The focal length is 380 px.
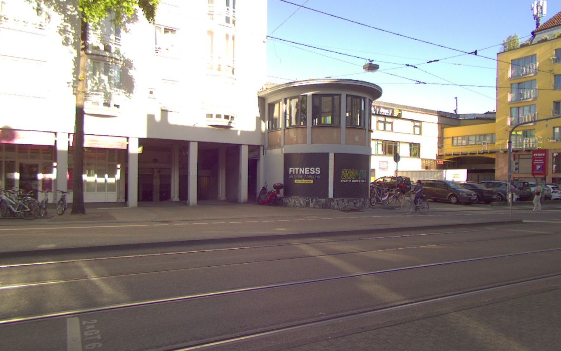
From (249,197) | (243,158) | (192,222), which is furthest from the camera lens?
(249,197)

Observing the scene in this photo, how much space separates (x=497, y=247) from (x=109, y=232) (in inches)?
381

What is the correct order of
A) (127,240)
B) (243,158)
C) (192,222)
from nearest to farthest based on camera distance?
(127,240), (192,222), (243,158)

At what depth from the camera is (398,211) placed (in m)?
19.6

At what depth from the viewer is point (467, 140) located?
52878 millimetres

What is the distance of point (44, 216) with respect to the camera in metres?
13.5

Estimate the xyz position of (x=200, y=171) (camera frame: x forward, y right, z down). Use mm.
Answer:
(29004, -6288, -343)

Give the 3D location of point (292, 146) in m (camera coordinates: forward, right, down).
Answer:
(21.13, 0.62, -1.57)

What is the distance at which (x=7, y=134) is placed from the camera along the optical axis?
15804mm

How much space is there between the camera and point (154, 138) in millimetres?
21737

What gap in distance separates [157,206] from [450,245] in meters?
13.2

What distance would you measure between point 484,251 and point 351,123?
12842 millimetres

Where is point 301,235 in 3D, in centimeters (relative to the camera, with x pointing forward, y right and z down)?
(1022, 55, 157)

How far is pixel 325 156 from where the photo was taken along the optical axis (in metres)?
20.5

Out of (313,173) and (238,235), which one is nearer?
(238,235)

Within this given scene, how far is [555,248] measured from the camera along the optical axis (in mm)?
9511

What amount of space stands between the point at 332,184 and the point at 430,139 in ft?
127

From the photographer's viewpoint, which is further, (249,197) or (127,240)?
(249,197)

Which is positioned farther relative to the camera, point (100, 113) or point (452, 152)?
point (452, 152)

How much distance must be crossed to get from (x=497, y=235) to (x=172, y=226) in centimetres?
967

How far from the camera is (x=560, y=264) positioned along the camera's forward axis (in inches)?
301

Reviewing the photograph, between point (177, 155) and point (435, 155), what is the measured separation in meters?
40.5

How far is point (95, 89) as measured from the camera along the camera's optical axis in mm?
17651
